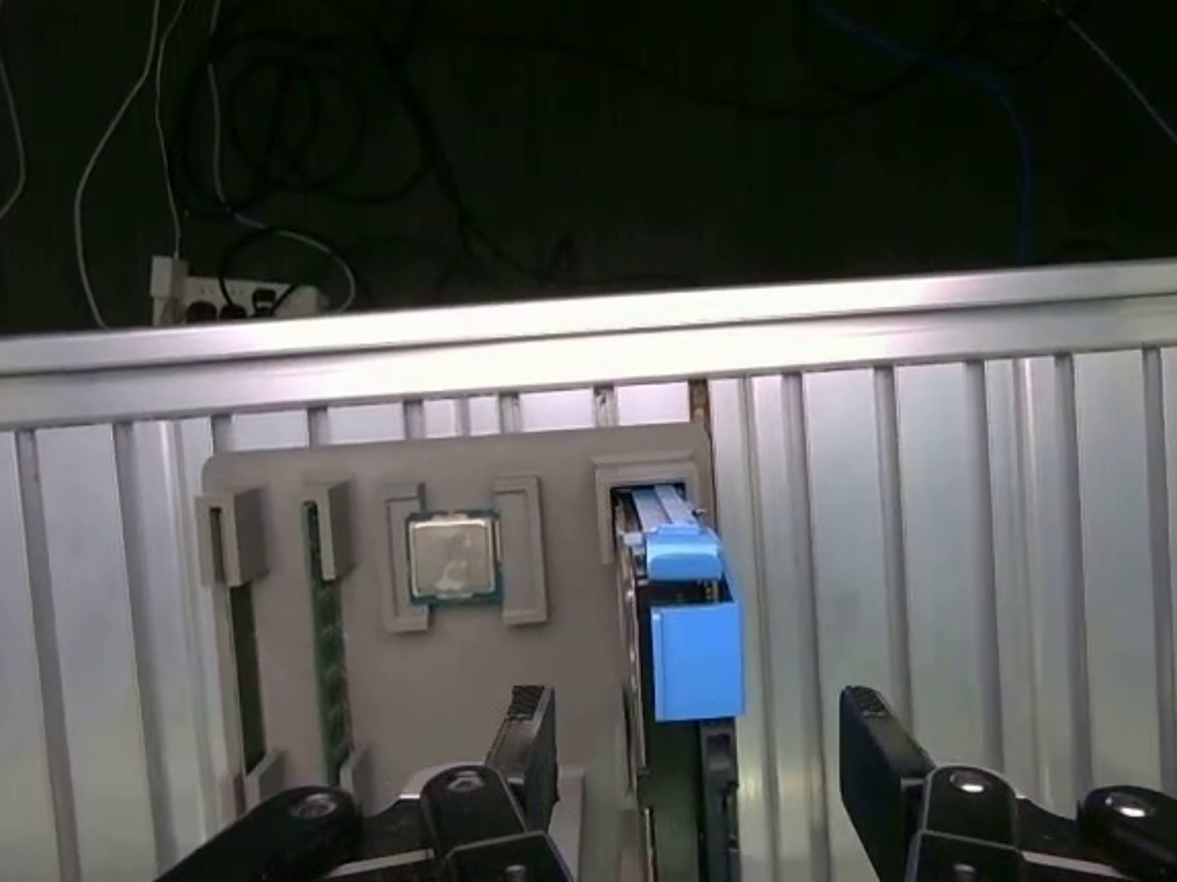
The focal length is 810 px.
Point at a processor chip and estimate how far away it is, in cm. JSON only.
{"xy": [453, 557], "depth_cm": 32.0}
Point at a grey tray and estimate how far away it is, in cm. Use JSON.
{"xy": [306, 461], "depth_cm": 32.8}
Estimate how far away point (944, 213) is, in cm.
119.4
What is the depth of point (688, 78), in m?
1.166
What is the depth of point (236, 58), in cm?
114.8
